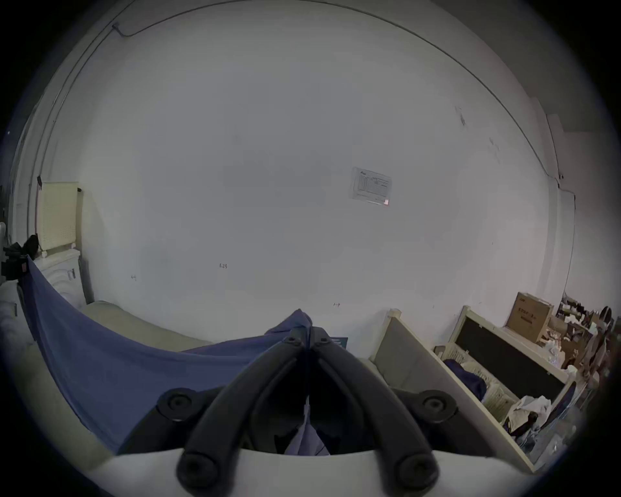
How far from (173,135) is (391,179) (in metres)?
1.21

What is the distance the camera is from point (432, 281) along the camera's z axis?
1.04 metres

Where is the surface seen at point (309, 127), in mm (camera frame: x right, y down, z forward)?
(-6, -599, 783)

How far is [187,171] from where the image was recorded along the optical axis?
73.1 centimetres

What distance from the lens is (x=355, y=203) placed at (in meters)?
0.88

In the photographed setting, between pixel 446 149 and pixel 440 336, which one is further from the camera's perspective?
pixel 440 336

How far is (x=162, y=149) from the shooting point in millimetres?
677

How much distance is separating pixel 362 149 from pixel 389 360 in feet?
3.69

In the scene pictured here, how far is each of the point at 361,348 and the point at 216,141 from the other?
1.45 meters

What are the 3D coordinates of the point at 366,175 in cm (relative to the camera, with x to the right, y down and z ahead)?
(28.4, -37.3, 86.4)

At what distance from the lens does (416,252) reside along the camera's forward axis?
0.98m

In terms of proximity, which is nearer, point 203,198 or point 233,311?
point 203,198

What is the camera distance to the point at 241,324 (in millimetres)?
913

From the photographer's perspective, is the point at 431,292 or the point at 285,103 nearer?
the point at 285,103

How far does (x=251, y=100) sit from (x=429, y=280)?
1.49 meters

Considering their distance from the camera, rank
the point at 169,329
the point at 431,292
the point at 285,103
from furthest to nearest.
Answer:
the point at 431,292
the point at 169,329
the point at 285,103

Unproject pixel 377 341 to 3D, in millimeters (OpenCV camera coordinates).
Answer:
(412, 568, 988)

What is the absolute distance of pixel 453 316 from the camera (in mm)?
1148

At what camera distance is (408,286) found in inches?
39.99

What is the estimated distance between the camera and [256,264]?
0.87 meters

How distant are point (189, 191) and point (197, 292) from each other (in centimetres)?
52.5

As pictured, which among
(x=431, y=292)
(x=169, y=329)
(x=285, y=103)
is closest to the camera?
(x=285, y=103)

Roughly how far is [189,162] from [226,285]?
25.84 inches
